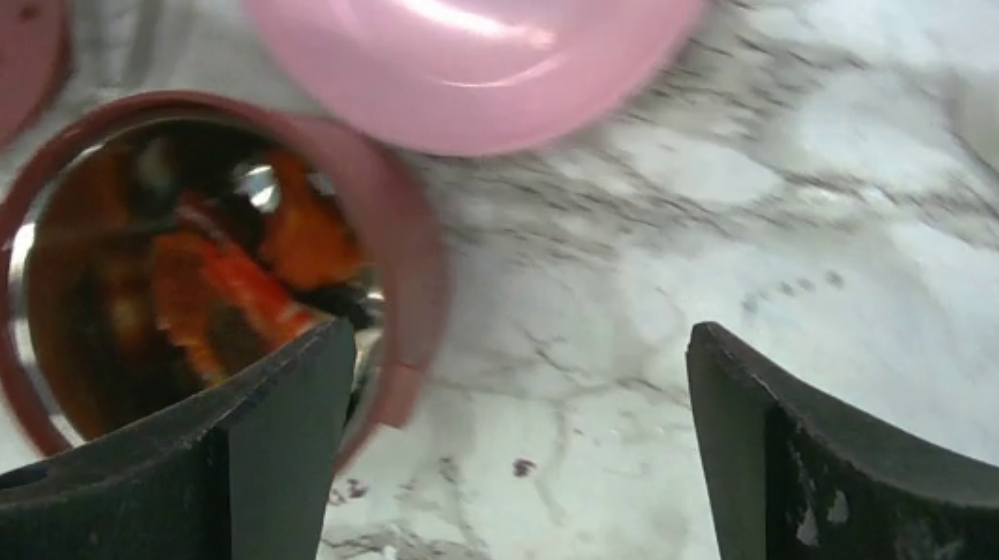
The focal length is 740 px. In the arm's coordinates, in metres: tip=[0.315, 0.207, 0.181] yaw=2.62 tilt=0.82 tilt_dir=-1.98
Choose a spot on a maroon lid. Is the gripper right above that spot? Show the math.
Maroon lid: pixel (4, 31)
Going straight down, the gripper lands at: (585, 268)
Error right in the image: about -0.260 m
Error up in the image: about 0.110 m
Image right, in the arm's axes = (cos(yaw), sin(yaw)) = (cos(2.62), sin(2.62)) = (-0.867, 0.498)
Image up, in the arm's axes = (-sin(yaw), cos(yaw)) = (-0.498, -0.867)
Move = error right * image right + error up * image up = -0.260 * (-0.867, 0.498) + 0.110 * (-0.498, -0.867) = (0.171, -0.225) m
Goal = tip + move = (0.315, 0.207) + (0.171, -0.225) = (0.486, -0.018) m
Distance to move = sqrt(0.171^2 + (-0.225)^2) = 0.283 m
Lined up (within 0.02 m)? 0.283 >= 0.02, so no
